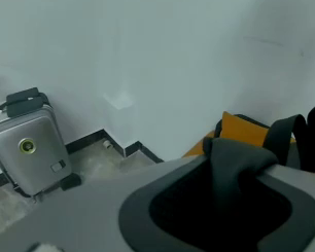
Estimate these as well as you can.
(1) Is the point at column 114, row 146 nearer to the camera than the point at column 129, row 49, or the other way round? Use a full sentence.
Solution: In the comparison between the point at column 129, row 49 and the point at column 114, row 146, the closer to the camera is the point at column 129, row 49.
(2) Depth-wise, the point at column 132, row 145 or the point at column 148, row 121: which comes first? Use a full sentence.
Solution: Looking at the point at column 132, row 145 and the point at column 148, row 121, what sits nearer the lens is the point at column 148, row 121.
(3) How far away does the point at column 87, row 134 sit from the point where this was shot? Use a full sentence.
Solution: The image puts the point at column 87, row 134 at a depth of 127.7cm.
